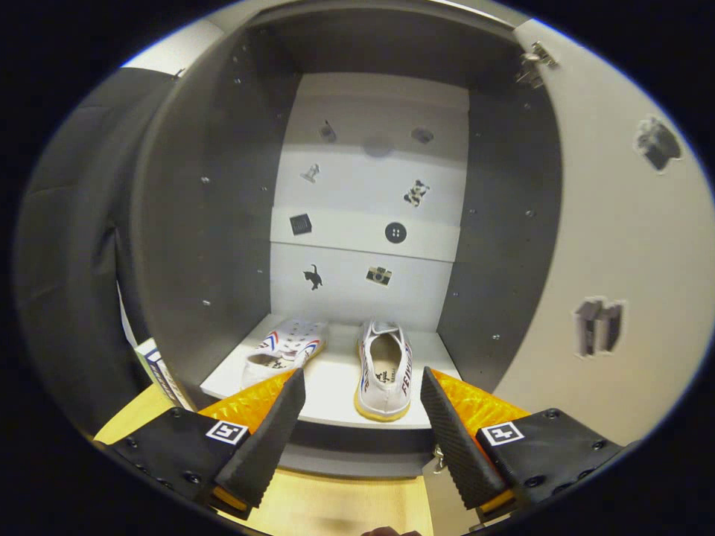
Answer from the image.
Input: camera to point x=521, y=415 distance pls
I need it in cm.
Output: about 7.0 centimeters
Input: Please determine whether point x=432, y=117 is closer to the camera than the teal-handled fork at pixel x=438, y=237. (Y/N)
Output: no teal-handled fork in view
Input: Point to the shoe cabinet.
Output: x=215, y=223
